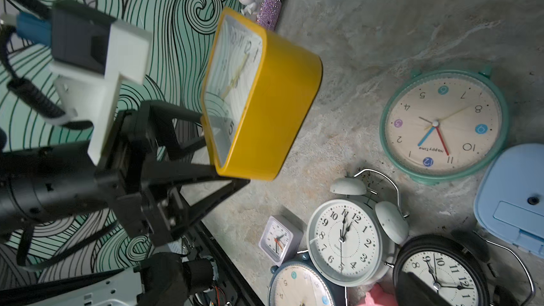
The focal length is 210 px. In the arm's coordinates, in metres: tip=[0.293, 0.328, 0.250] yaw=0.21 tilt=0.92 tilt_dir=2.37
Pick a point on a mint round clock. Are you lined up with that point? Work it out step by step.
Mint round clock: at (444, 126)
Going straight down, the gripper lands at: (390, 247)
Error right in the picture ≈ 0.071 m
Error up in the picture ≈ 0.127 m
Picture right, in the arm's axes = (cos(yaw), sin(yaw)) = (cos(0.21), sin(0.21)) = (0.978, 0.208)
Picture up, in the arm's axes = (-sin(yaw), cos(yaw)) = (-0.208, 0.978)
Move = error right * picture right + error up * picture up = 0.071 * (0.978, 0.208) + 0.127 * (-0.208, 0.978) = (0.043, 0.139) m
Goal = tip + move = (0.293, 0.328) + (0.043, 0.139) = (0.336, 0.467) m
Length of the move = sqrt(0.043^2 + 0.139^2) = 0.145 m
Lined up (within 0.02 m)? 0.145 >= 0.02, so no
